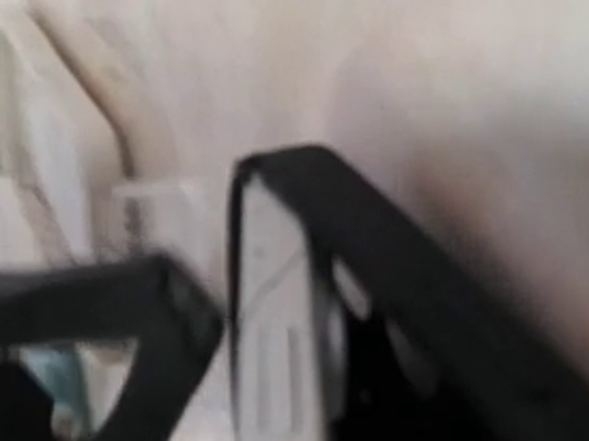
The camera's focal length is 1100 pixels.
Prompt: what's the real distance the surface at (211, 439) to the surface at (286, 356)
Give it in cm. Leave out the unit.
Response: 15.9

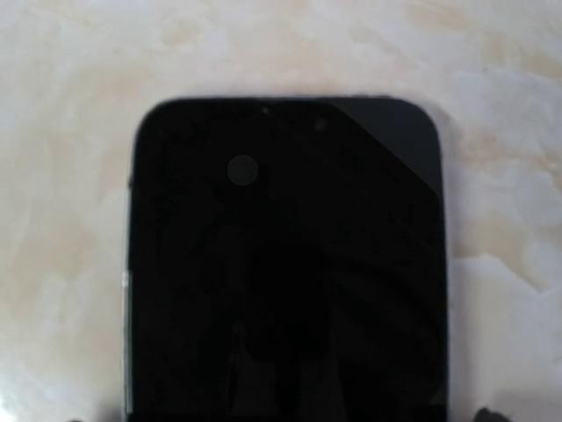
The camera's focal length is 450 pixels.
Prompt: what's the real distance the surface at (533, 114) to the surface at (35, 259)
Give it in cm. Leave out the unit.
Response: 13.6

